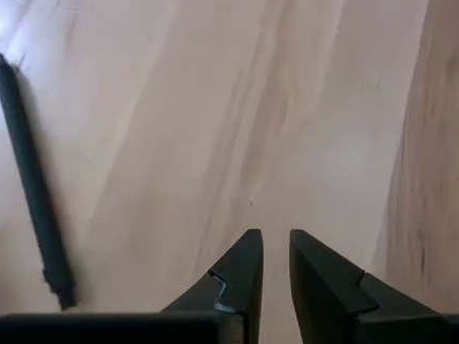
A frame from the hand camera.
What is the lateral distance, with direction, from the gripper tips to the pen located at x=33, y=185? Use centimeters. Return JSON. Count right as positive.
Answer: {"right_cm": -11.7}
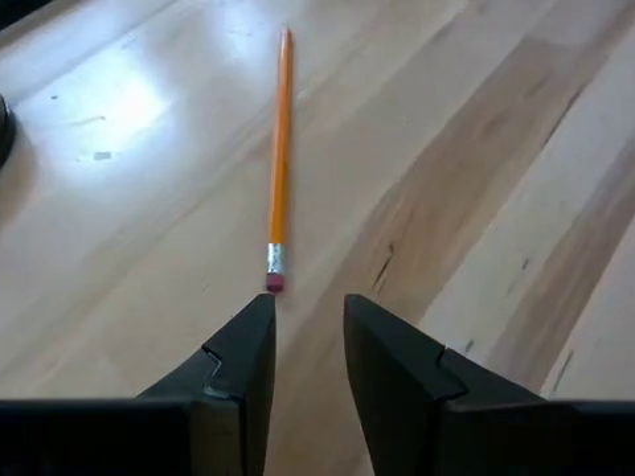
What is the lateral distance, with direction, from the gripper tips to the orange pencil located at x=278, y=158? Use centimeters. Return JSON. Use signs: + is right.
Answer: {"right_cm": -1.0}
